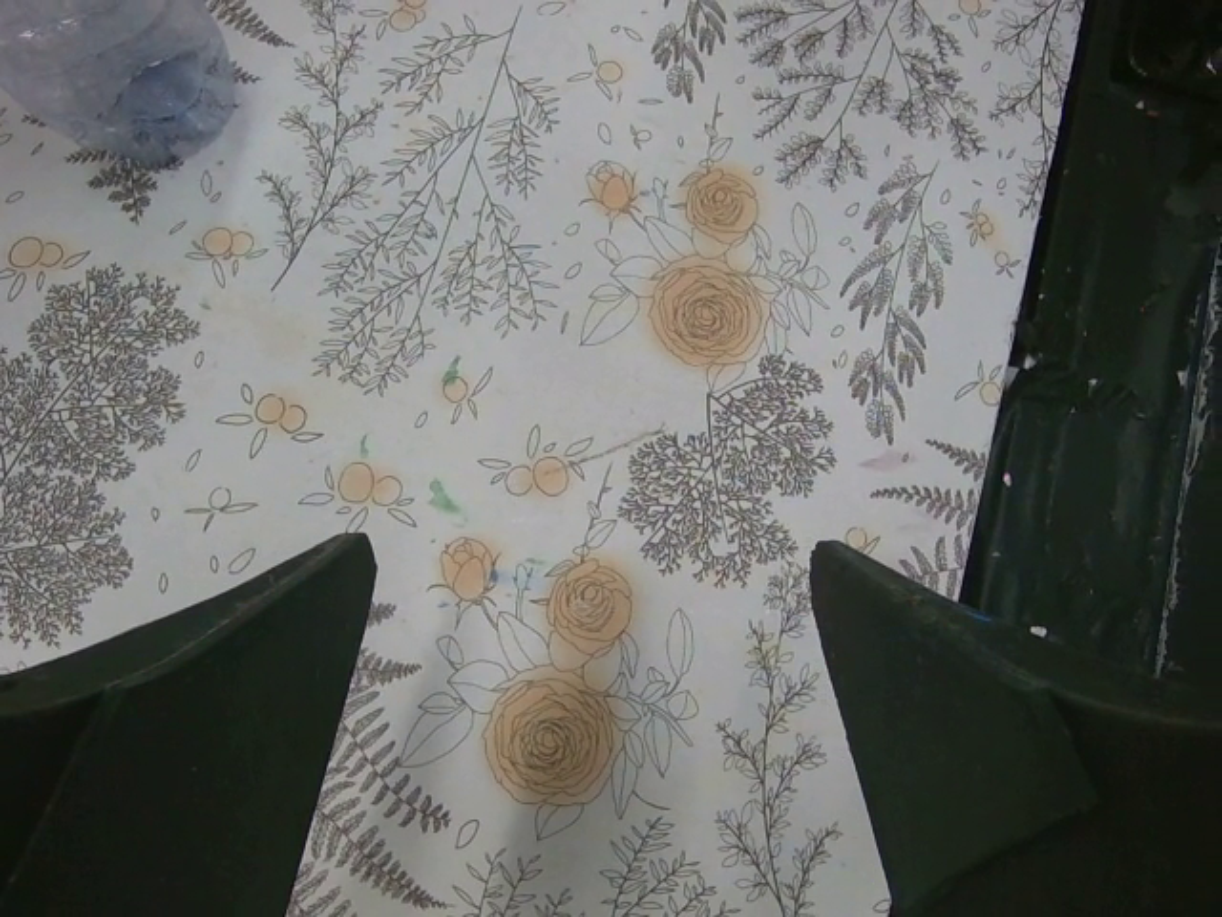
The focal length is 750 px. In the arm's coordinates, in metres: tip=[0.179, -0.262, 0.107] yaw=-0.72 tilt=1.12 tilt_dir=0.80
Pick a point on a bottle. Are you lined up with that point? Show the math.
Bottle: pixel (128, 77)
Going straight down, the gripper lands at: (565, 590)
Gap right in the image ≈ -0.132 m
Gap up in the image ≈ 0.145 m
Image right, in the arm's axes = (cos(yaw), sin(yaw)) = (cos(-0.72), sin(-0.72)) = (0.752, -0.659)
Image up, in the arm's axes = (-sin(yaw), cos(yaw)) = (0.659, 0.752)
Move = gap right * image right + gap up * image up = -0.132 * (0.752, -0.659) + 0.145 * (0.659, 0.752) = (-0.004, 0.196) m
Target = tip + move = (0.179, -0.262) + (-0.004, 0.196) = (0.175, -0.066) m
Length of the move = sqrt((-0.004)^2 + 0.196^2) = 0.196 m
Lined up (within 0.02 m)? 0.196 >= 0.02, so no
